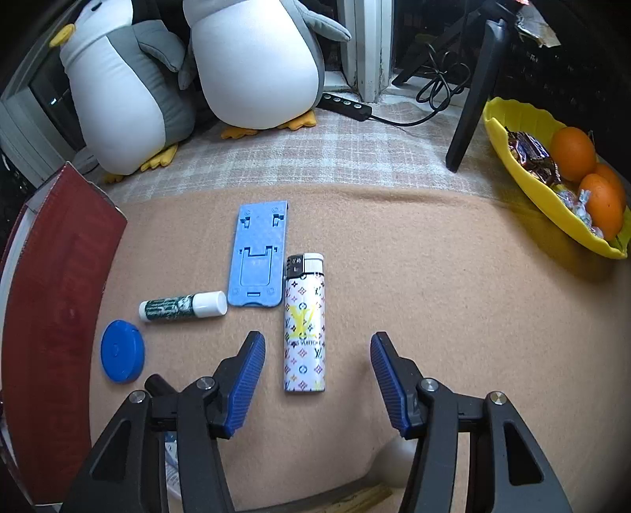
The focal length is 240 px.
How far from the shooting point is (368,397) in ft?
0.404

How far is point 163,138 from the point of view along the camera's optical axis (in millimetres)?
208

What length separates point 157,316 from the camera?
141mm

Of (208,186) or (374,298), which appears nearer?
(374,298)

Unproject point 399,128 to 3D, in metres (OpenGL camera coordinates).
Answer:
(0.086, 0.151, -0.209)

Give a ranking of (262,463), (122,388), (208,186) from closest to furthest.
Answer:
(262,463) → (122,388) → (208,186)

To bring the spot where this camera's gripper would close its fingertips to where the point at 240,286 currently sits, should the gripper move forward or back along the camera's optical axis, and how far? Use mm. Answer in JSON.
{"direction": "forward", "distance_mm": 23}

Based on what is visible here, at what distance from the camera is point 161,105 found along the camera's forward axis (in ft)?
0.579

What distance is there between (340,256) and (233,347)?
90mm

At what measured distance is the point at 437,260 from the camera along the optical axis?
0.492 ft

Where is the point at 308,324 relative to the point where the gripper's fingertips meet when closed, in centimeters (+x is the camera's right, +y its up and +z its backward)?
(-0.5, 0.9, -0.4)

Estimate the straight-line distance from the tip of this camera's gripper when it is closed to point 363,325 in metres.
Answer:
0.029

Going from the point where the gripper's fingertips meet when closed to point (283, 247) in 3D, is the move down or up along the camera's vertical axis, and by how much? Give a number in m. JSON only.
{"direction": "up", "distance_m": 0.054}

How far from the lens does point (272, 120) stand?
20.2 centimetres

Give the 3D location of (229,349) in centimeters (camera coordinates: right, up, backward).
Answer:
(-5.5, -4.7, -14.1)

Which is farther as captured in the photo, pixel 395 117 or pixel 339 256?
pixel 395 117

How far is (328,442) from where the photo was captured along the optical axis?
0.115 m

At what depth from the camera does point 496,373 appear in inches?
4.57

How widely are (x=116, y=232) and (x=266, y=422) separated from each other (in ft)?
0.738

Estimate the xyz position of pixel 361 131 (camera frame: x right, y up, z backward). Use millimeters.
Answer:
(44, 140, -209)

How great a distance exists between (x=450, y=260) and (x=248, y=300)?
0.448ft

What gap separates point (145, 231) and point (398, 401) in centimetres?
24.0

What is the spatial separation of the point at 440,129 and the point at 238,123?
0.215 meters

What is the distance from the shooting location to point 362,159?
0.635ft

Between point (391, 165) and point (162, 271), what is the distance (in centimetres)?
21.0

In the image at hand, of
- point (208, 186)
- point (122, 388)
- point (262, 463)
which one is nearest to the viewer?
point (262, 463)

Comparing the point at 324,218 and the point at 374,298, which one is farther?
the point at 324,218
